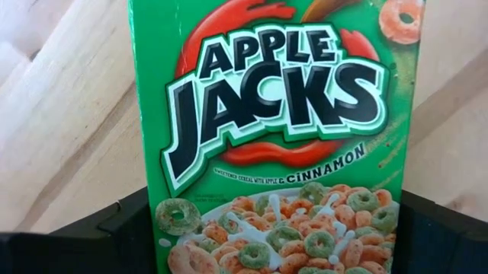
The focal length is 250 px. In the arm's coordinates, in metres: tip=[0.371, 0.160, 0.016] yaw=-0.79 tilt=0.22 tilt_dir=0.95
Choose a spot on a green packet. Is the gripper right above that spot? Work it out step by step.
Green packet: pixel (277, 79)
Where the gripper would land: (268, 182)
Gap right in the picture ≈ 0.001 m
Gap up in the picture ≈ 0.040 m
Picture right, in the arm's axes = (cos(yaw), sin(yaw)) = (cos(-0.79), sin(-0.79)) = (0.704, -0.710)
Picture up, in the arm's axes = (-sin(yaw), cos(yaw)) = (0.710, 0.704)
Move = gap right × picture right + gap up × picture up = 0.001 × (0.704, -0.710) + 0.040 × (0.710, 0.704) = (0.029, 0.027) m
Goal = tip + move = (0.371, 0.160) + (0.029, 0.027) = (0.400, 0.187) m
Distance to move = √(0.029² + 0.027²) = 0.040 m
Lined up (within 0.02 m)? 0.040 ≥ 0.02, so no
